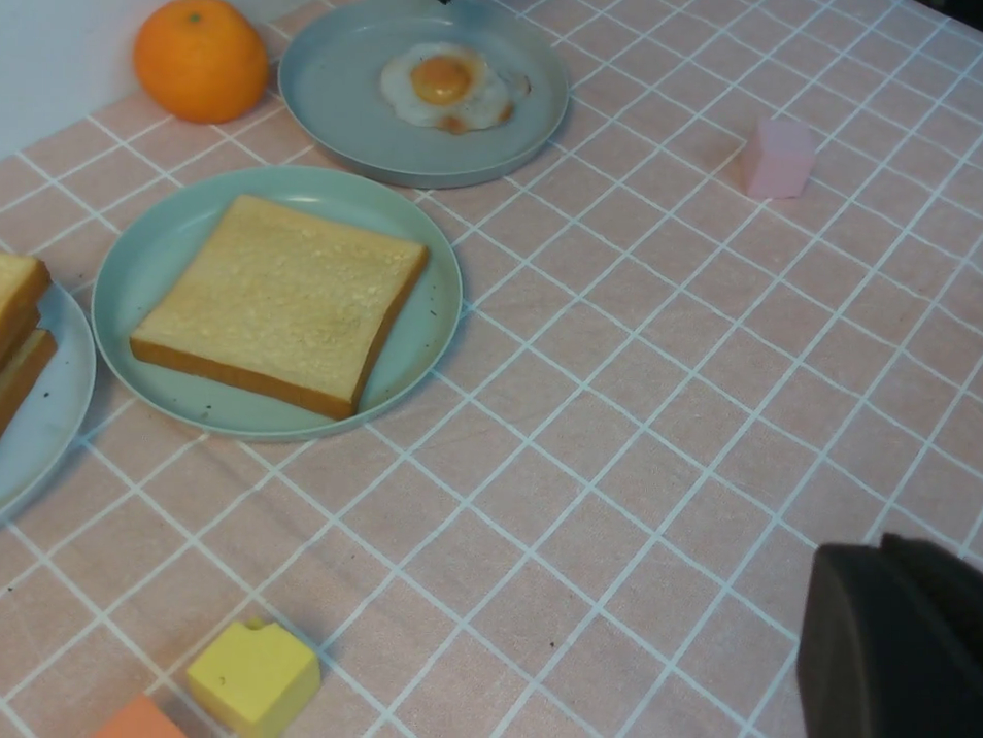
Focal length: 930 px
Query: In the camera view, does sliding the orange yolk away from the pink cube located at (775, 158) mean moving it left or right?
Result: Left
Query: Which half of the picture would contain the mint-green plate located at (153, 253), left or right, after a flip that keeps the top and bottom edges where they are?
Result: Right
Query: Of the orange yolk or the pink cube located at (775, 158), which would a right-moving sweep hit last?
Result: The pink cube
